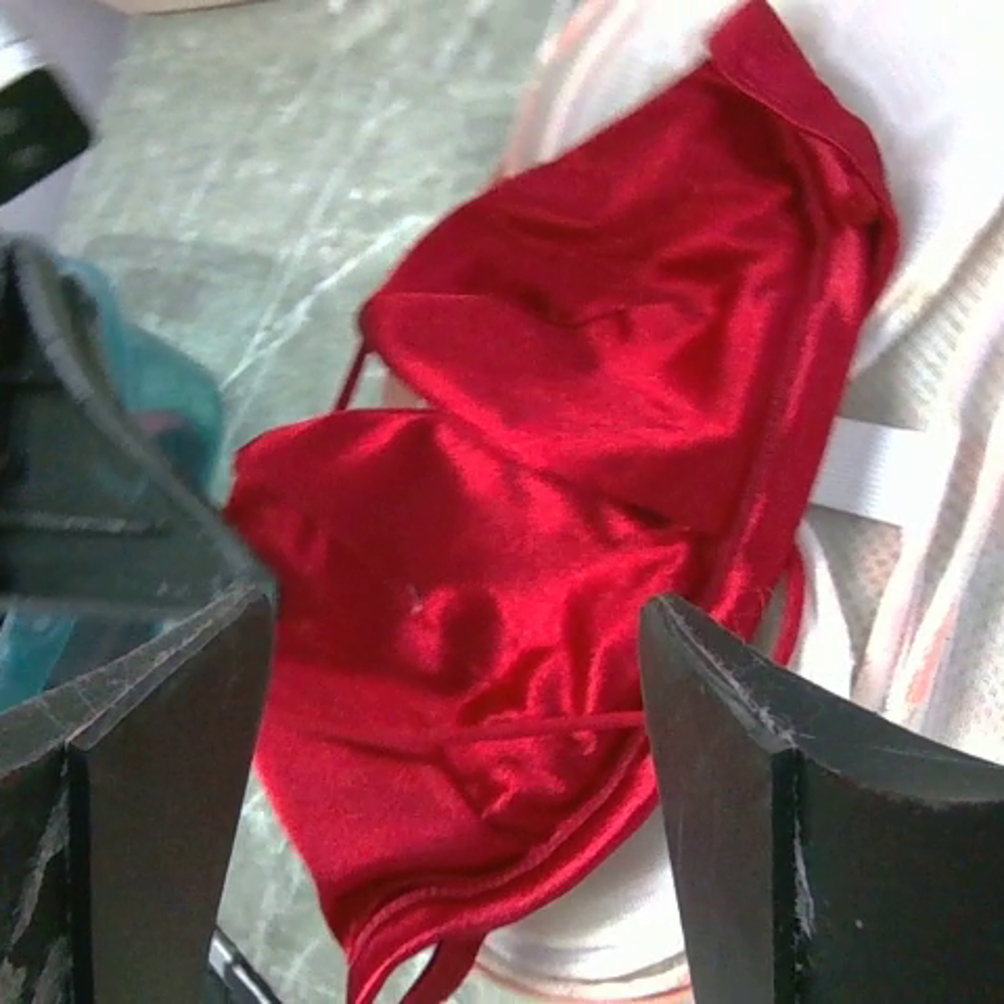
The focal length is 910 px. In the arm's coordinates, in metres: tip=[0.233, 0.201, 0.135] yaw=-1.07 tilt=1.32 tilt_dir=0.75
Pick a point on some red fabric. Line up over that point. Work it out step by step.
Red fabric: pixel (618, 314)
Going straight down, the gripper lands at: (794, 692)
Error right in the image ~ -0.018 m
Error up in the image ~ 0.099 m
Image right, in the arm's axes = (cos(yaw), sin(yaw)) = (cos(-1.07), sin(-1.07)) = (0.480, -0.877)
Image up, in the arm's axes = (-sin(yaw), cos(yaw)) = (0.877, 0.480)
Move = error right * image right + error up * image up = -0.018 * (0.480, -0.877) + 0.099 * (0.877, 0.480) = (0.078, 0.063) m
New position = tip + move = (0.233, 0.201) + (0.078, 0.063) = (0.311, 0.264) m
Distance to move = sqrt(0.078**2 + 0.063**2) = 0.100 m
Already lined up (within 0.02 m)? 0.100 >= 0.02, so no
